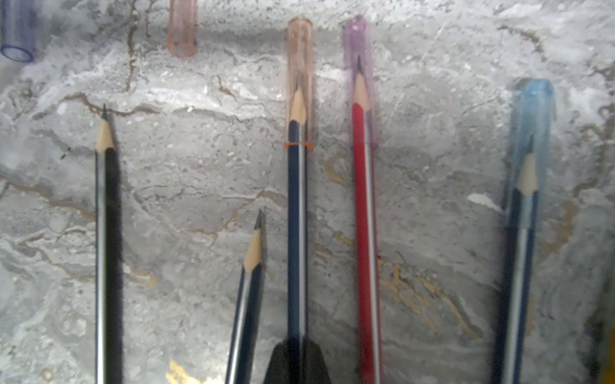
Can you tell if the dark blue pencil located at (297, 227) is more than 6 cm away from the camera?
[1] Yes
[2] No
1

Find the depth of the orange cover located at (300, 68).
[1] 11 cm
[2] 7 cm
1

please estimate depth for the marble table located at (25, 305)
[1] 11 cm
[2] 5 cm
1

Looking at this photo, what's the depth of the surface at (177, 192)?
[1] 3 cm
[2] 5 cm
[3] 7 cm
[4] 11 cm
4

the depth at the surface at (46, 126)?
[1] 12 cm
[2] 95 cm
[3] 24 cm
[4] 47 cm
1

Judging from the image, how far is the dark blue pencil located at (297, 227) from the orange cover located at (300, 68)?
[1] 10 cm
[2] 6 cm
2

